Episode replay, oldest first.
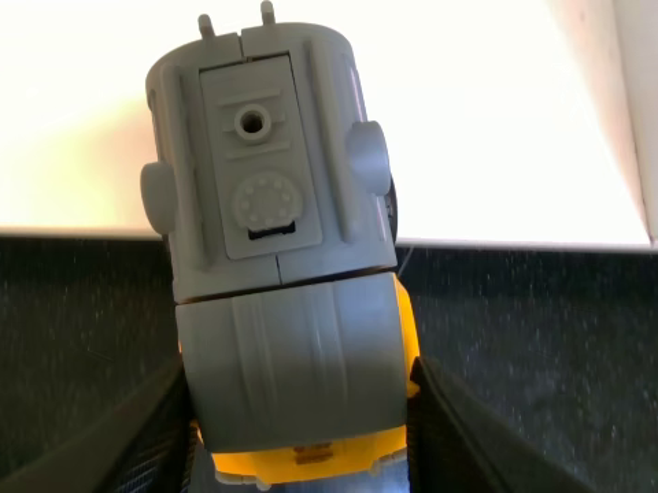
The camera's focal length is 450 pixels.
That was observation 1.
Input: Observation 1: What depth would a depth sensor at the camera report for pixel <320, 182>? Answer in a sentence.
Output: It's roughly 80mm from the lens.
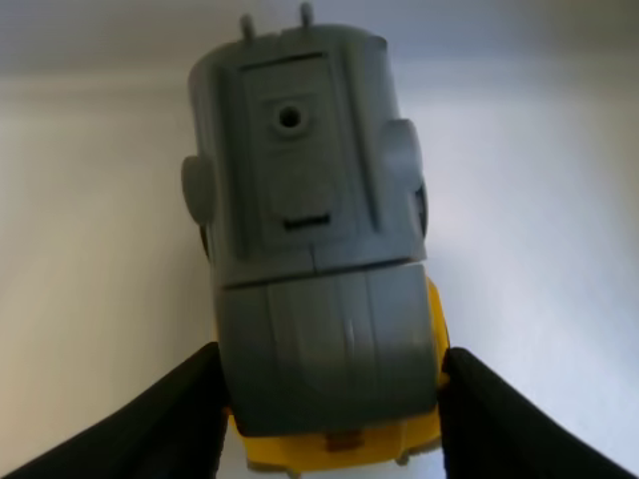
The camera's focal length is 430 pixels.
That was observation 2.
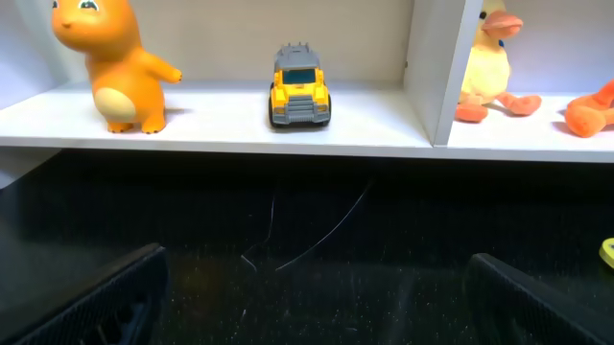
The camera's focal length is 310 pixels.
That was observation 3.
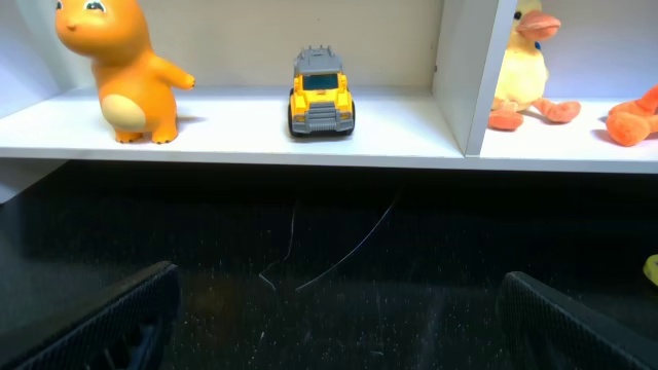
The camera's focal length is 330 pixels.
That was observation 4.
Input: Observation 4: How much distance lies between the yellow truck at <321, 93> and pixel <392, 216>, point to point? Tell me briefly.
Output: Somewhere around 154mm.
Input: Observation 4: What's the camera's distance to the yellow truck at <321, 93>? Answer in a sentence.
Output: The camera is 301mm from the yellow truck at <321, 93>.
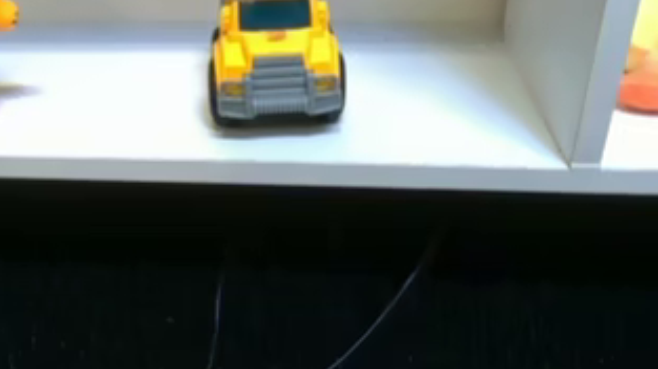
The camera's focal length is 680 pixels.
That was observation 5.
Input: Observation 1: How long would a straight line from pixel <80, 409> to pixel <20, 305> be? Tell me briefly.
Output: Estimated: 72mm.
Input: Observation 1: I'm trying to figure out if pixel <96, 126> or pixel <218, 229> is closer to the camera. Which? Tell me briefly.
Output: Pixel <218, 229>, I think.
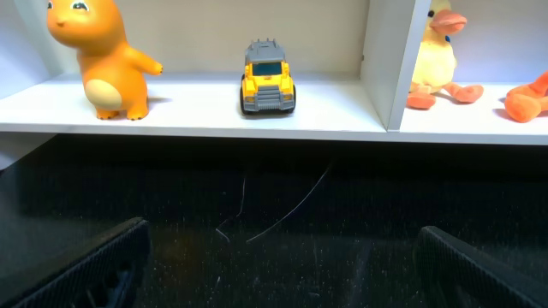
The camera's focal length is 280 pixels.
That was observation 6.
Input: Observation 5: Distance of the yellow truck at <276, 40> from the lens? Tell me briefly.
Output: Around 304mm.
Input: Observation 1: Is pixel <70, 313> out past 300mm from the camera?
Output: no
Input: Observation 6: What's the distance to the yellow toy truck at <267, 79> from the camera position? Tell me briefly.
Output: 302mm from the camera.
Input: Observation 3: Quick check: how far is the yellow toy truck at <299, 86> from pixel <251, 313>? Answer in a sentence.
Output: I get 207mm.
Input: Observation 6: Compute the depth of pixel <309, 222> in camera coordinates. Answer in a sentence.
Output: I'd estimate 304mm.
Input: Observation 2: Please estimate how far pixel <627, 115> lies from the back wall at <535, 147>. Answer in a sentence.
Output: I'd say 37mm.
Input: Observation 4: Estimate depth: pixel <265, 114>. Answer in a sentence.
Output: Pixel <265, 114> sits about 381mm away.
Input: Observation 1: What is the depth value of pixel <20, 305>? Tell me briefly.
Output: 241mm from the camera.
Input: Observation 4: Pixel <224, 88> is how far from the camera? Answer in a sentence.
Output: That's 469mm.
